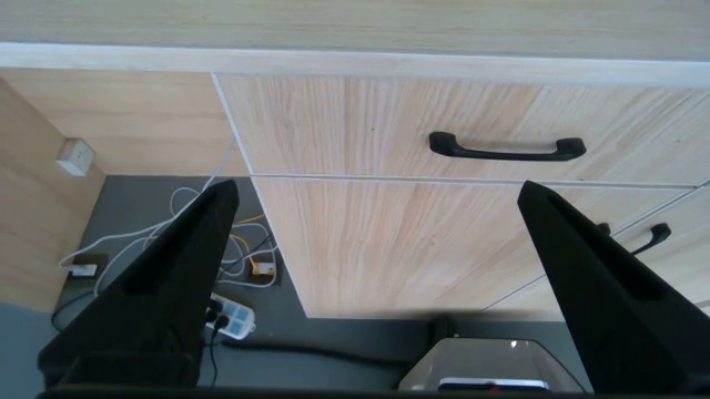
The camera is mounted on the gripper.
**Question:** Please verify whether the lens is less than 40 cm from the surface at <42, 174>.
**Answer:** no

**Question:** Could you tell me how far apart the surface at <172, 308> and the surface at <418, 195> really are in cm?
**Answer:** 31.9

**Question:** Which is more close to camera, the surface at <172, 308> or the surface at <418, 195>?
**Answer:** surface at <172, 308>

**Question:** Give me the depth of the surface at <32, 376>. Give it in cm.
**Answer:** 87.3

**Question:** I need to know: is the surface at <290, 253> nearer the camera than the surface at <671, 39> is?
**Answer:** no

**Question:** Let me know the depth of the surface at <345, 284>. Give it in cm.
**Answer:** 65.9

